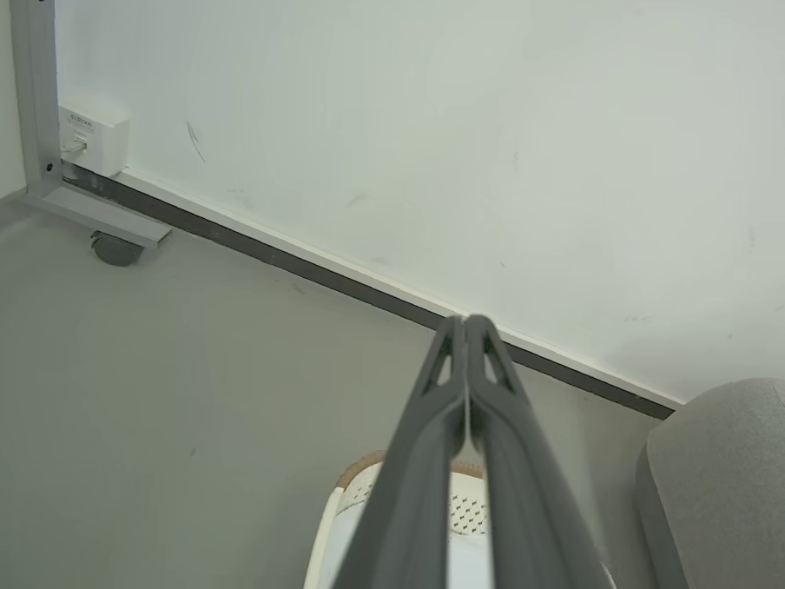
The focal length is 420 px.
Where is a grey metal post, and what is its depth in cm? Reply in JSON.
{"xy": [30, 76], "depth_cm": 46.9}
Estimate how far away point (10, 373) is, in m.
0.46
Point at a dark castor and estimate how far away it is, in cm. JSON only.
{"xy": [115, 248], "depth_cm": 60.4}
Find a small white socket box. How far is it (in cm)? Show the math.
Position in the image: (93, 138)
Edge pixels: (84, 168), (100, 103)
Size in pixels = √((100 − 84)² + (168 − 103)²) = 67 px
Physical size ≈ 10.0 cm
Depth = focal length × physical size / size in pixels = 420 × 10.0 / 67 = 62.7 cm
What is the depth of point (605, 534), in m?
0.66
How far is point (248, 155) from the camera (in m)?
0.66
